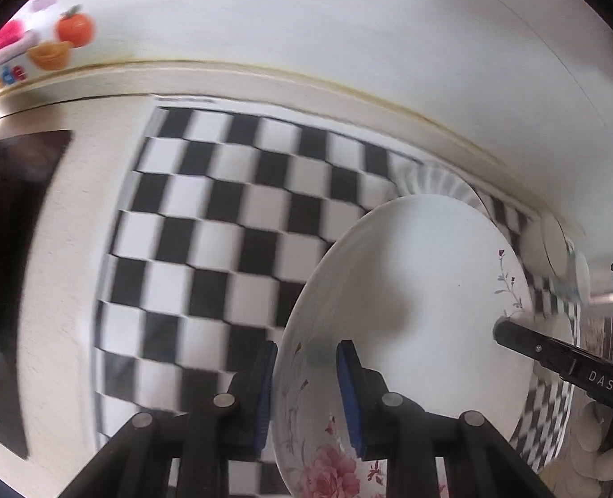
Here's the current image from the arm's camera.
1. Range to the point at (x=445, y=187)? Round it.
0.30 m
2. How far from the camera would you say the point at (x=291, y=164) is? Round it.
0.26 m
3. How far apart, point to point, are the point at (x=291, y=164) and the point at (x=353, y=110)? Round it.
0.12 m
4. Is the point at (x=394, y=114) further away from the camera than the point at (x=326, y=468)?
yes
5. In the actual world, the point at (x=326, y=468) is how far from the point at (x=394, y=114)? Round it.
0.36 m
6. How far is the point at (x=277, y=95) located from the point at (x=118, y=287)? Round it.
0.25 m
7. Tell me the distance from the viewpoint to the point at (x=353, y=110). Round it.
0.30 m
